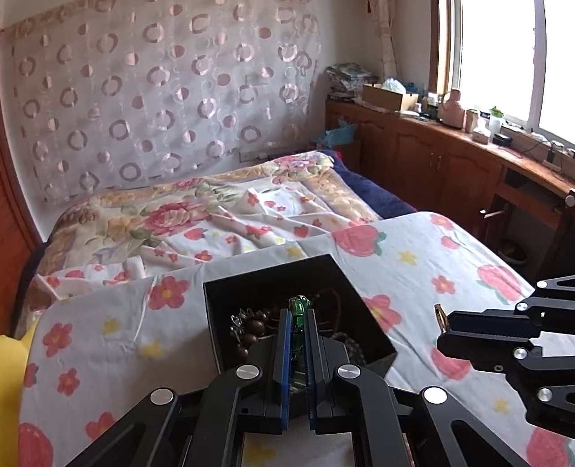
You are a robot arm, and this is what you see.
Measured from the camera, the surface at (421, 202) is 152 cm away.
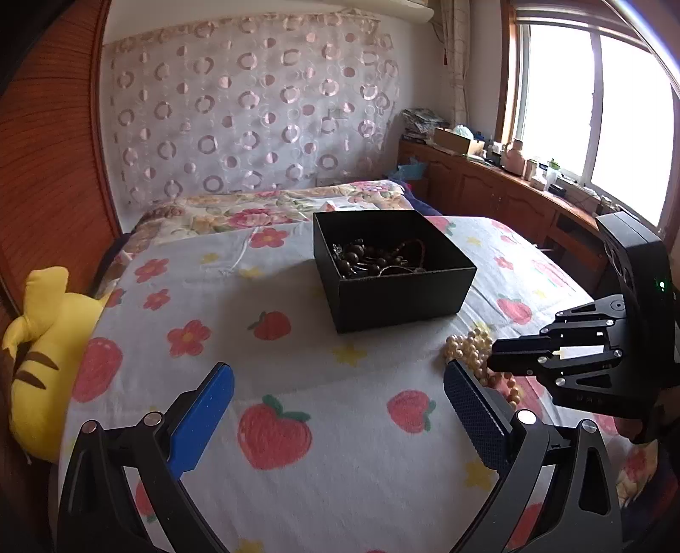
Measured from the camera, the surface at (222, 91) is 132 cm away.
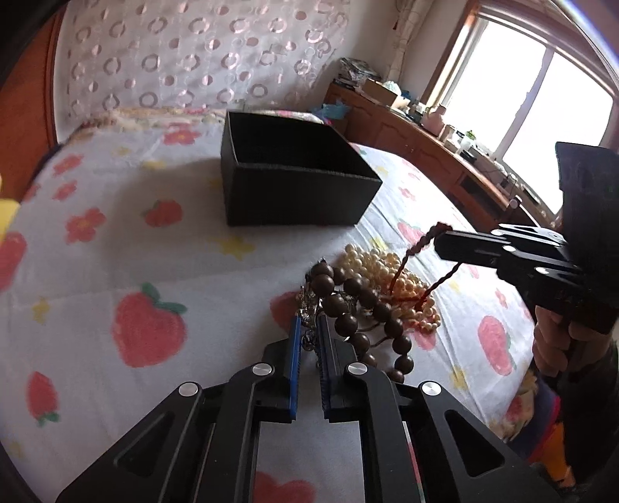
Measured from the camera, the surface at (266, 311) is 15 cm away.
